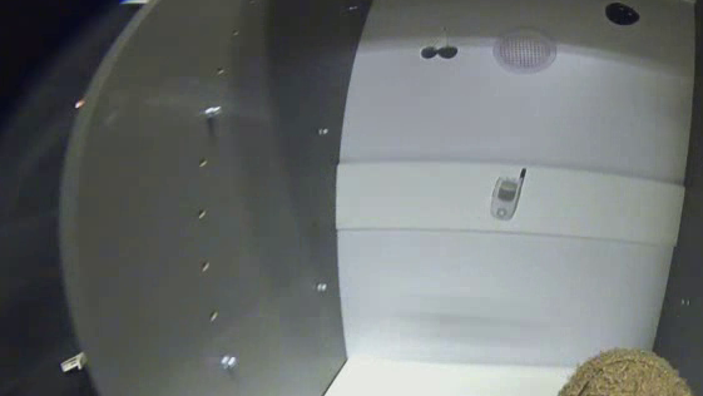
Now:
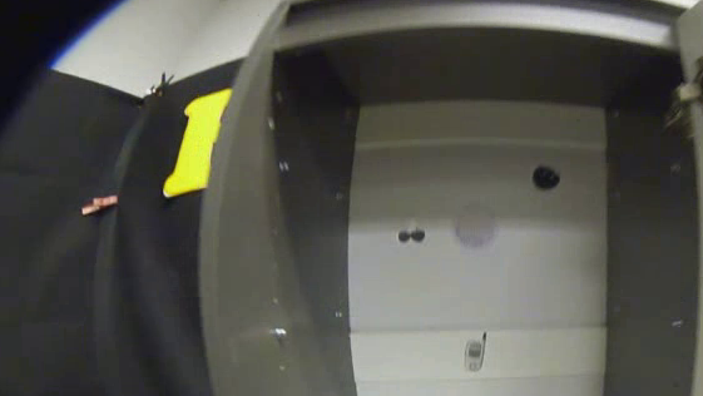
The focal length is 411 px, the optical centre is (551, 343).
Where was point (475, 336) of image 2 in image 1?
[510, 173]
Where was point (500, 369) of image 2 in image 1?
[538, 220]
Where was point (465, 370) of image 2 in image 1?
[490, 217]
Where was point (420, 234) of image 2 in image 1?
[451, 51]
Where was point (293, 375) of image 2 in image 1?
[226, 184]
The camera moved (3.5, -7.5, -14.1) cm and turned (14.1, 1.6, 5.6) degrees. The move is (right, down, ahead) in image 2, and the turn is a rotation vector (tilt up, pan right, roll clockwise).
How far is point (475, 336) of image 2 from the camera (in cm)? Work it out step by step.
Same point in image 1: (510, 173)
Lens distortion: too large to triangulate
Depth by eye: about 52.7 cm
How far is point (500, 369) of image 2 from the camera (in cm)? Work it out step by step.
Same point in image 1: (538, 220)
Lens distortion: too large to triangulate
Depth by eye: about 54.4 cm
